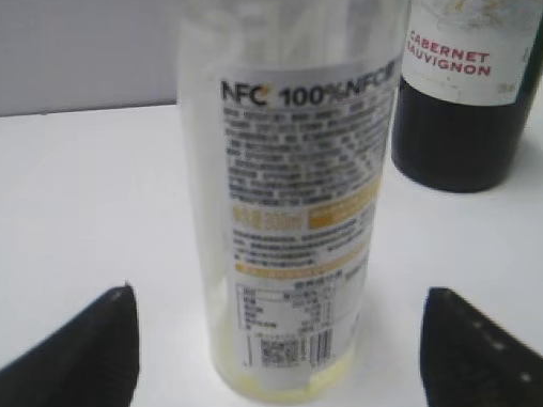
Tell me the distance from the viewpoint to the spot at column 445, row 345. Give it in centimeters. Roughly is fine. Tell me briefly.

About 10 centimetres.

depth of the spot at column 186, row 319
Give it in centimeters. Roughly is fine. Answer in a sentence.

The depth is 21 centimetres.

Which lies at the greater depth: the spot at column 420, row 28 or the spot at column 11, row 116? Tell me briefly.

The spot at column 11, row 116, by depth.

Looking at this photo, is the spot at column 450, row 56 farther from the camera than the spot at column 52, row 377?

yep

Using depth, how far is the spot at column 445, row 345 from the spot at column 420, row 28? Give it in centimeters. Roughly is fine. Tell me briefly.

Close to 16 centimetres.

